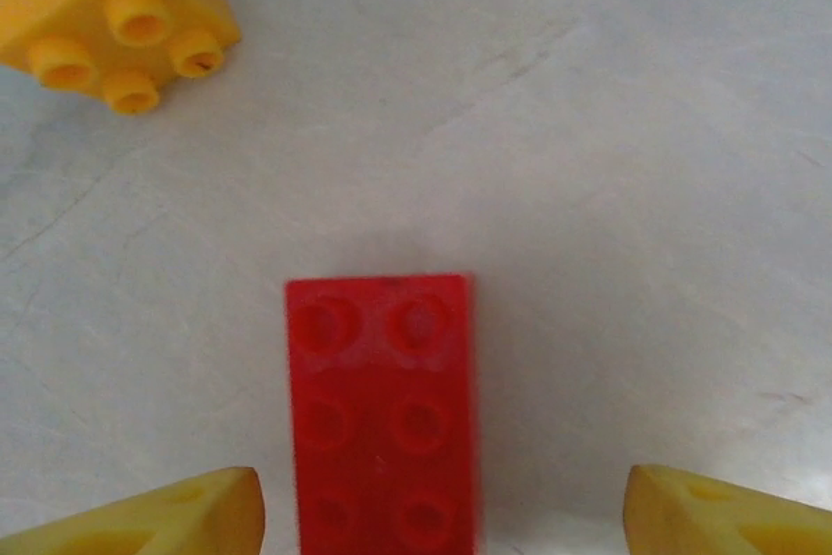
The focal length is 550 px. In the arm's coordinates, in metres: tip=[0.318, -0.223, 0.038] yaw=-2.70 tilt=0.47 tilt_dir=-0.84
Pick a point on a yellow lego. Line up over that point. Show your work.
Yellow lego: pixel (106, 27)
Going straight down, the gripper lands at: (442, 497)
Gap right in the image ≈ -0.055 m
Gap up in the image ≈ 0.080 m
Image right, in the arm's axes = (cos(yaw), sin(yaw)) = (cos(-2.70), sin(-2.70)) = (-0.904, -0.427)
Image up, in the arm's axes = (-sin(yaw), cos(yaw)) = (0.427, -0.904)
Move = gap right × image right + gap up × image up = -0.055 × (-0.904, -0.427) + 0.080 × (0.427, -0.904) = (0.084, -0.049) m
Goal = tip + move = (0.318, -0.223) + (0.084, -0.049) = (0.402, -0.272) m
Length of the move = √(0.084² + (-0.049)²) = 0.097 m
Lined up before the move (within 0.02 m)? 0.097 ≥ 0.02, so no
